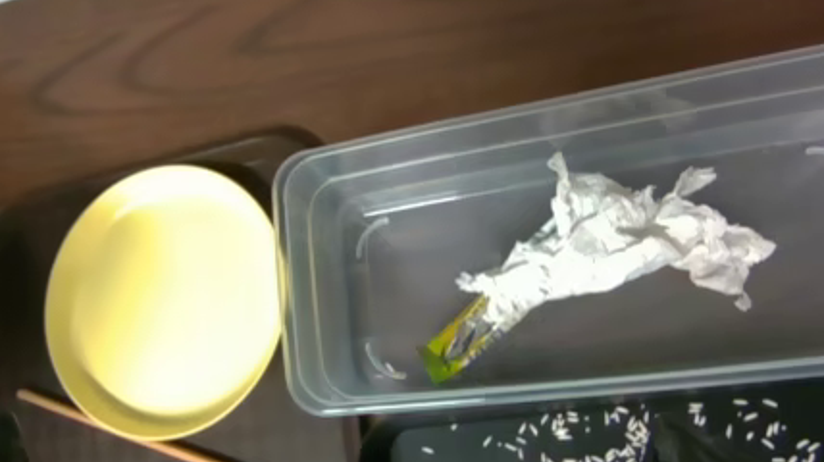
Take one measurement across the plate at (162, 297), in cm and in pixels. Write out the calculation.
Physical size ~ 18.6 cm
Opposite edges: (162, 166), (162, 439)
Size in the image = 439 - 166 = 273 px
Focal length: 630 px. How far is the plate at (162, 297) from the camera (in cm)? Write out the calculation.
Distance from the camera = focal length * physical size / size in the image = 630 * 18.6 / 273 = 42.9 cm
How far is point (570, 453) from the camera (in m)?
0.344
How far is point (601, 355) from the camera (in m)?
0.346
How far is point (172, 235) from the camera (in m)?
0.449
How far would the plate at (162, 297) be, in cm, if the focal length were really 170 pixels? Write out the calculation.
Distance from the camera = focal length * physical size / size in the image = 170 * 18.6 / 273 = 11.6 cm
